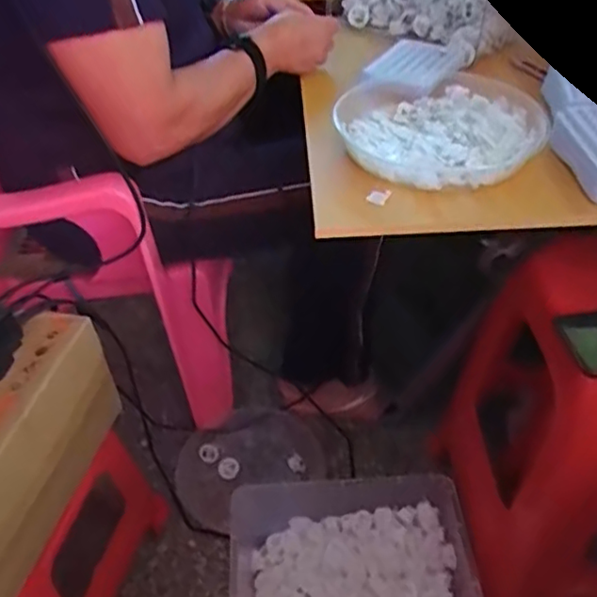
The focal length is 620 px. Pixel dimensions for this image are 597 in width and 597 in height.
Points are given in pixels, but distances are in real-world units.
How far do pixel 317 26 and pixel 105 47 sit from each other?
405mm

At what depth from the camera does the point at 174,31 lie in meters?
0.887

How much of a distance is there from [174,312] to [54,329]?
0.318m

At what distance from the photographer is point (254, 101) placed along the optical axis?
988 mm

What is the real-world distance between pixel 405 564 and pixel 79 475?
1.542ft

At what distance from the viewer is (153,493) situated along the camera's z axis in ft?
3.719

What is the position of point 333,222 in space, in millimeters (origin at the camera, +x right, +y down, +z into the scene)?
(39, -84, 692)

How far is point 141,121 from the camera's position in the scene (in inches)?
30.59

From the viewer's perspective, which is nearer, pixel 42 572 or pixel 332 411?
pixel 42 572

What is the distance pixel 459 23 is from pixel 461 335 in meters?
0.535

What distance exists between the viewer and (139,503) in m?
1.052

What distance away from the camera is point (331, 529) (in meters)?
0.969

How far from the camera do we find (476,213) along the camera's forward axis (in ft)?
2.255

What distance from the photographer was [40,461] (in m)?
0.692

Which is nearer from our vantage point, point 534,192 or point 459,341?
point 534,192

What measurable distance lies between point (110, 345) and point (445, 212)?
0.640 metres

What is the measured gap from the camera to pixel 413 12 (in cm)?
112.5

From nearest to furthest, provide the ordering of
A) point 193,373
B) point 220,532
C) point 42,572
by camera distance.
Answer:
1. point 42,572
2. point 220,532
3. point 193,373

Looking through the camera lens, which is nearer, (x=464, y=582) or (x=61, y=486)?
(x=61, y=486)

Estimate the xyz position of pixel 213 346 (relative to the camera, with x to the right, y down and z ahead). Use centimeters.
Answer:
(-16.3, 9.3, 119.0)

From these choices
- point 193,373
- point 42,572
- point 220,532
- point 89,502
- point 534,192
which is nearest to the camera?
point 534,192

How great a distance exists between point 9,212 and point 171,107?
0.340 meters

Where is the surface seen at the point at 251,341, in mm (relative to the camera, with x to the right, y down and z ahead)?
(-113, 104, 1511)
